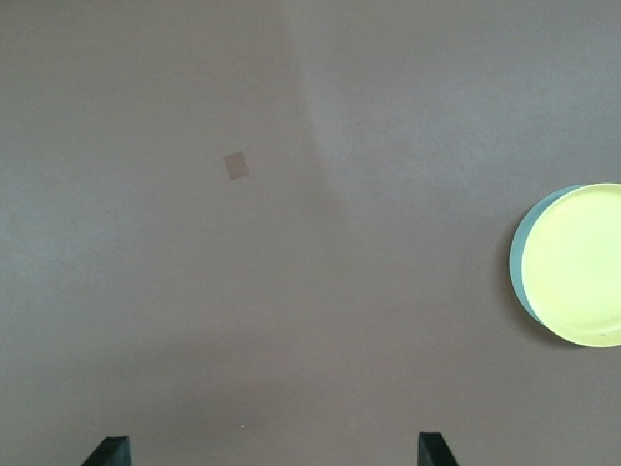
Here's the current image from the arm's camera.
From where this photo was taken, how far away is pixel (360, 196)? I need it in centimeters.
57.8cm

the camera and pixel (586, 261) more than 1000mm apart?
No

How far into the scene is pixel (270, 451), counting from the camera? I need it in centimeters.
58.2cm

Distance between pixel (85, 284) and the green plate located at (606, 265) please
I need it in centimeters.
62.4cm

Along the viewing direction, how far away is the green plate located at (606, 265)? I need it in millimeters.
568mm

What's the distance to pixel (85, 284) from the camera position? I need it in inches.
23.0in

